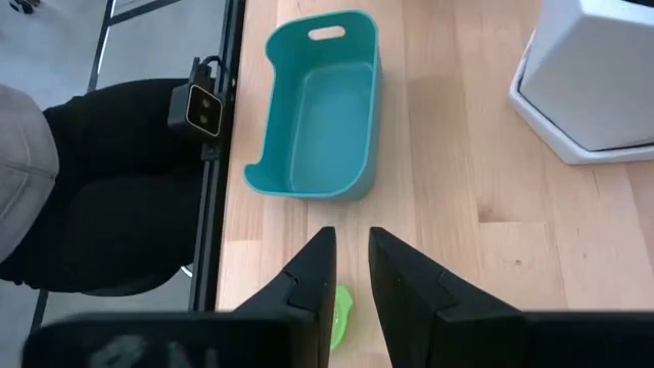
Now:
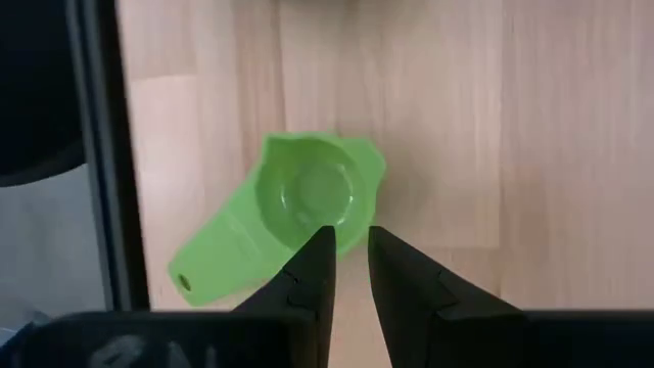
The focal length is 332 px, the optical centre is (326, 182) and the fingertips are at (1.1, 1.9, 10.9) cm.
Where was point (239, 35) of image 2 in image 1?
[286, 223]
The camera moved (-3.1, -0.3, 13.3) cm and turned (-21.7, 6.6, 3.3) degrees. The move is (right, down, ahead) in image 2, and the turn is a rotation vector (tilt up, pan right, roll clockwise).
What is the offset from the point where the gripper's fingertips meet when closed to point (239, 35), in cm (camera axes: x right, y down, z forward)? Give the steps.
Match in image 1: (286, 223)
Lens distortion: small
With the camera's turn undone = (286, 223) rotated by (21.7, -6.6, -3.3) degrees = (243, 98)
Disparity in y = 98 - 35 = 63 px
Pixels from centre = 98 - 182 = -84 px
Depth = (focal length * move down - pixels from centre * move ahead) / disparity = (332 * (-0.3) - (-84) * 13.3) / 63 = (-99.6 - (-1117.2)) / 63 = 1017.6 / 63 = 16.2 cm
Right of the camera = (x - centre x) * depth / focal length = (239 - 326) * 16.2 / 332 = -4.2 cm
Down from the camera = (y - centre y) * depth / focal length = (35 - 182) * 16.2 / 332 = -7.2 cm
Offset = (right, down, depth) - fingertips = (-4.2, -7.2, 16.2) - (1.1, 1.9, 10.9) = (-5.3, -9.1, 5.3) cm
Between the fingers? no
